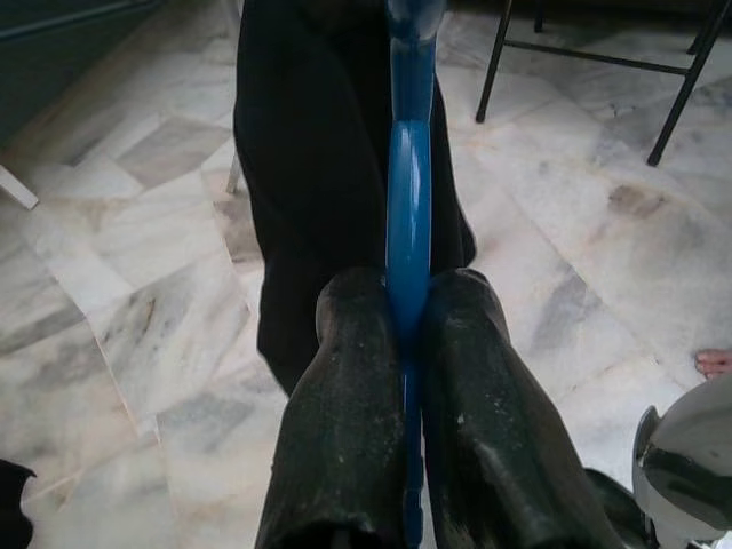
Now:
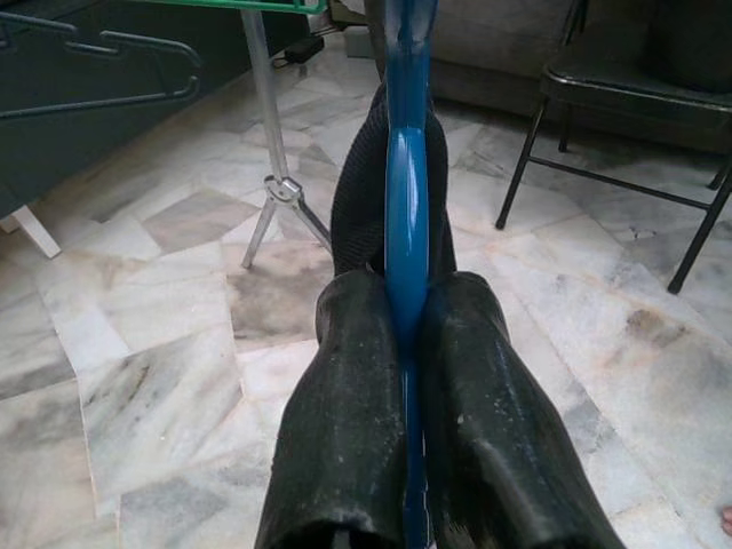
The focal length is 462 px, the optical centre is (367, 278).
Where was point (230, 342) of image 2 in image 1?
[229, 267]
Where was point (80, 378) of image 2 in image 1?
[91, 318]
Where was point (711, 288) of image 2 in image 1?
[689, 156]
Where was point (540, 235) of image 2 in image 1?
[520, 123]
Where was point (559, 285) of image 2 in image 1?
[542, 171]
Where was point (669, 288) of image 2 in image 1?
[649, 161]
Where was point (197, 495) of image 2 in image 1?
[225, 406]
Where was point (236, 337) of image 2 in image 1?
[234, 262]
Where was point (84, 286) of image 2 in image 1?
[72, 232]
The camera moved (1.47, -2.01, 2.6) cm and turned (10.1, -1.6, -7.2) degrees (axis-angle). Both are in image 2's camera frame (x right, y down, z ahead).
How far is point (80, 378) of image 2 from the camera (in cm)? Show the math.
Match in image 1: (91, 318)
Lens distortion: small
Without the rotation = (91, 318) rotated by (-10.1, 1.6, 7.2) degrees = (94, 366)
Shift in x = 94 − 80 = 14 px
Pixels from centre = 94 − 367 = -273 px
Depth = (focal length × move right − pixels from centre × move ahead) / shift = (462 × 1.47 − (-273) × 2.6) / 14 = (679.14 − (-709.8)) / 14 = 1388.94 / 14 = 99.2 cm
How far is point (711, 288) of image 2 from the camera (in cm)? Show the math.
Match in image 1: (689, 156)
Lens distortion: small
Without the rotation = (689, 156) rotated by (-10.1, 1.6, 7.2) degrees = (709, 280)
Shift in y = 280 − 288 = -8 px, too small to triangulate
Depth ≈ 100.6 cm
